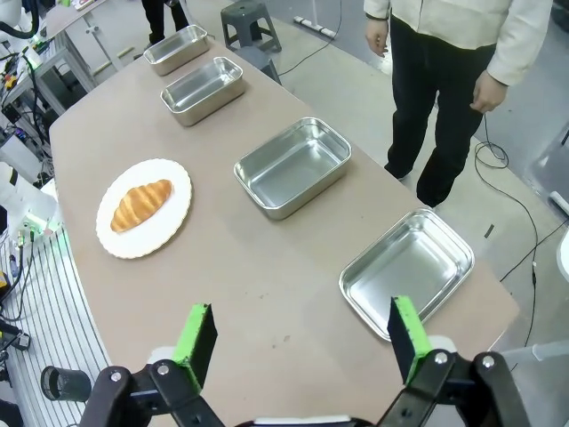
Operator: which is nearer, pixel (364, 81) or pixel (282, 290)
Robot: pixel (282, 290)
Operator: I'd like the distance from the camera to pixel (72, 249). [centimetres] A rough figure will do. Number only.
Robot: 59
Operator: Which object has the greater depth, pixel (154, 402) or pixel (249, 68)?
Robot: pixel (249, 68)
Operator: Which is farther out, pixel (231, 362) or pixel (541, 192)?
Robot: pixel (541, 192)
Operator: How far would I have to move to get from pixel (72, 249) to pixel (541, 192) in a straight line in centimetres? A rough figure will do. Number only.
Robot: 206
